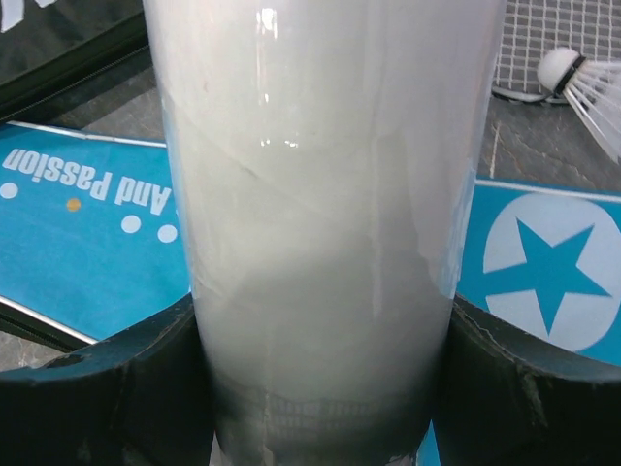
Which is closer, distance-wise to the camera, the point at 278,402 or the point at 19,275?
the point at 278,402

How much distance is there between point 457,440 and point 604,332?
0.223 meters

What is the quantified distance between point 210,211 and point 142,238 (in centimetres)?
21.7

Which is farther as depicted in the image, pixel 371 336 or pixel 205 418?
pixel 205 418

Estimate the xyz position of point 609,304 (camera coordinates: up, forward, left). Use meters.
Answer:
(-0.046, 0.260, -0.193)

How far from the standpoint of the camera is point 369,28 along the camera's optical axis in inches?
2.17

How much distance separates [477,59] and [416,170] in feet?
0.065

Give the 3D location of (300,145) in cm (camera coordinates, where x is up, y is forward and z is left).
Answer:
(1.3, 6.2, 0.1)

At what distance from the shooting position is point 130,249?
26.8 centimetres

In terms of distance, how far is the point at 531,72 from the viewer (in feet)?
0.951

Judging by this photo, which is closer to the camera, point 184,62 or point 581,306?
point 184,62

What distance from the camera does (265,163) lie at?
0.064 m

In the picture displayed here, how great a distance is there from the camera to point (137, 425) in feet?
0.238

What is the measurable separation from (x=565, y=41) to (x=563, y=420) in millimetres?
328

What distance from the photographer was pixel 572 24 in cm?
29.5

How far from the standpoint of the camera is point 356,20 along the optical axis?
0.180ft

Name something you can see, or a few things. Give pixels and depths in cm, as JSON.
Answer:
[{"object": "white cardboard tube", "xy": [323, 242], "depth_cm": 6.9}, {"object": "blue racket-shaped cover", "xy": [550, 263], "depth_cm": 26.6}]

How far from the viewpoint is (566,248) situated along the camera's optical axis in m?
0.266
